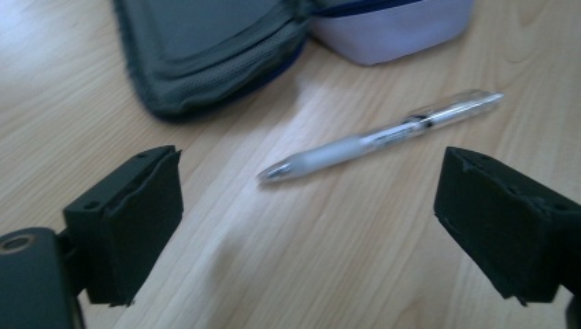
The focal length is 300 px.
Q1. In this picture, how far from the camera is the case at x=206, y=47?
A1. Roughly 160mm from the viewpoint.

Q2. What's the 3D distance the pen at x=382, y=133 to the case at x=206, y=47?
A2. Best guess: 105mm.

Q3. Check whether the distance from the camera to the pen at x=382, y=133 is below 70mm.
A3. no

Q4. From this vantage point, how far off is the surface at x=180, y=258?
A4. It's roughly 132mm from the lens.

Q5. Range to the surface at x=269, y=93?
A5. Looks like 175mm.

Q6. In three-dimensional space, how far apart are the surface at x=114, y=183 and the surface at x=180, y=258?
A6. About 71mm, straight-line.

